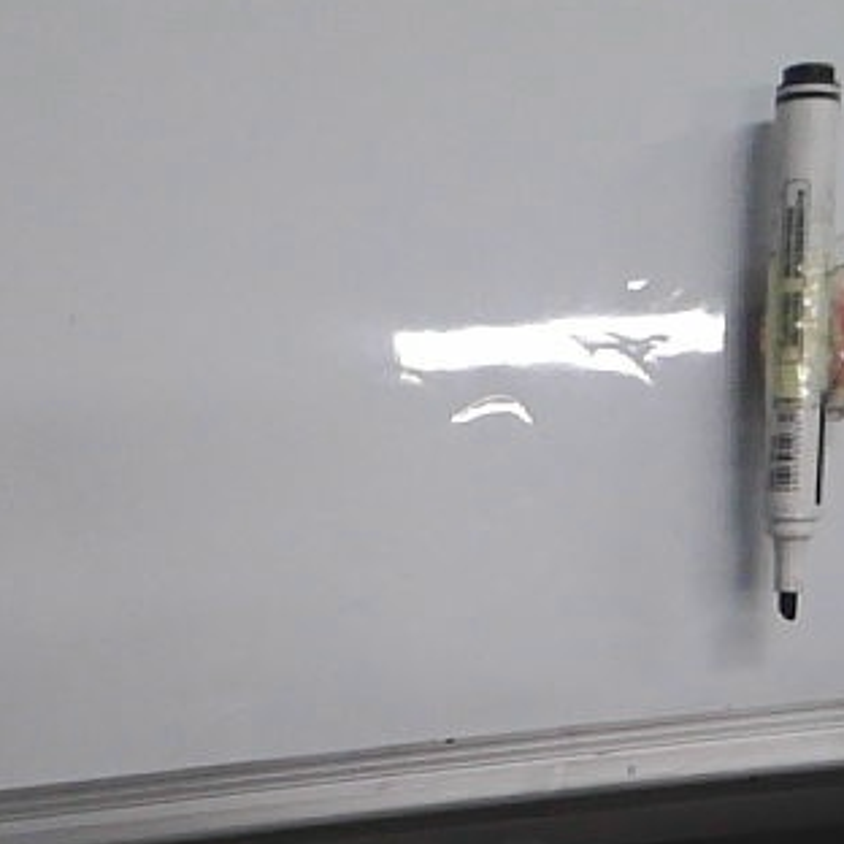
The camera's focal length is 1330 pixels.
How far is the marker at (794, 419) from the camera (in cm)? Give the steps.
Real size ≈ 13.5 cm
Endpoints: (787, 618), (807, 64)
Size in pixels = sqrt((807 - 787)^2 + (618 - 64)^2) = 554 px
Depth = focal length * real size / size in pixels = 1330 * 13.5 / 554 = 32.4 cm
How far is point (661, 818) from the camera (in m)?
0.377
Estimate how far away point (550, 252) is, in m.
0.342
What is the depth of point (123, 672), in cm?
34.3
